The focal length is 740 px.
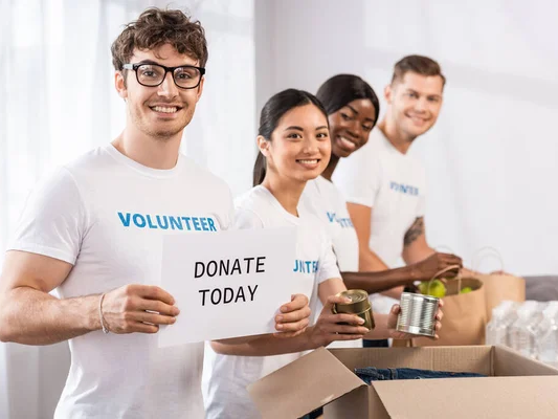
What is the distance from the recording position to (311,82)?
4.94m

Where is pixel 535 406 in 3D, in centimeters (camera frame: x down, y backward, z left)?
(30, -112, -39)

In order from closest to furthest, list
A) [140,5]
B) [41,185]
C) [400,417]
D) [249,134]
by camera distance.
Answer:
[400,417]
[41,185]
[140,5]
[249,134]

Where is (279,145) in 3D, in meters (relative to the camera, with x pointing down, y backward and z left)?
(-0.18, -2.12, 0.00)

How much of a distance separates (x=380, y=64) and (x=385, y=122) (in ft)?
3.54

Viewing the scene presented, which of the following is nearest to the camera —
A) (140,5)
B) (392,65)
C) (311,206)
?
(311,206)

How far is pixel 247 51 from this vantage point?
4085 mm

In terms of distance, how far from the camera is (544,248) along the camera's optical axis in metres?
4.51

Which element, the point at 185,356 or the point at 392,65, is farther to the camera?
the point at 392,65

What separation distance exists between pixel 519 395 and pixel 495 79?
12.4ft

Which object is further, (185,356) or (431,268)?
(431,268)

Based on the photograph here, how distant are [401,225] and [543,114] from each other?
1.51 meters

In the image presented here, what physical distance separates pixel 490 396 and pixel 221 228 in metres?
0.73

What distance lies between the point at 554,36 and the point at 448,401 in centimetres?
389

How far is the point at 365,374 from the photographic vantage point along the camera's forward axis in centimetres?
142

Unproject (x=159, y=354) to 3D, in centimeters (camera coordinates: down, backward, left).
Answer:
(29, -149, 24)

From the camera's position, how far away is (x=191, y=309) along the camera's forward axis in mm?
1310

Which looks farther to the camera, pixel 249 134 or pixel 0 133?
pixel 249 134

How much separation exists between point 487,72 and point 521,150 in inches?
20.9

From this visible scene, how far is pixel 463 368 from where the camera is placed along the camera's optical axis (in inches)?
60.1

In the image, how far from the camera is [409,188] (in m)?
3.74

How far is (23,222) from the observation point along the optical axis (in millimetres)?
1381

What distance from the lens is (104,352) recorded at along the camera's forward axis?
4.76 feet
